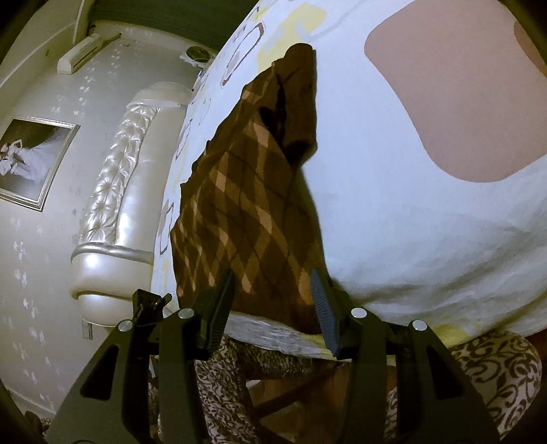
[request] Using depth, how far is point <357, 308> from point <338, 220>?
[reply] 0.068 metres
[request] Using depth, how far is point <230, 107> from point <385, 304>?
[reply] 0.429 metres
[request] Using depth, how far is point <436, 204> from point <321, 206>?
[reply] 0.083 metres
[request] Is point <357, 308> at a shallower depth than point <338, 220>? (Y/N)
[reply] Y
[request] How far does point <321, 206> lie from the point of view of this shot?
[reply] 0.150 metres
[request] Of point <385, 304> and point <238, 379>, which has the smaller depth?
[reply] Point <385, 304>
[request] Which is the more faraway one, point <230, 107> or point <436, 204>?
[reply] Point <230, 107>
